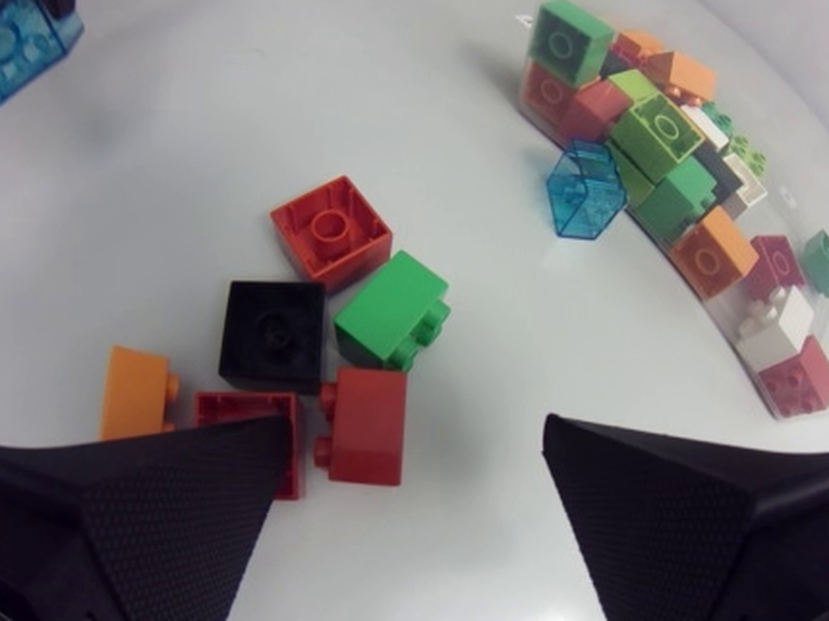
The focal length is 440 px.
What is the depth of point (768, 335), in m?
0.153
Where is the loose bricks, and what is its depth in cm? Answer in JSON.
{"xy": [271, 335], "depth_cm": 13.2}
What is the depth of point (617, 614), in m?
0.064
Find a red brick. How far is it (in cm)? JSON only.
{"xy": [368, 422], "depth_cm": 11.4}
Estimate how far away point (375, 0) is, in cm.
24.9
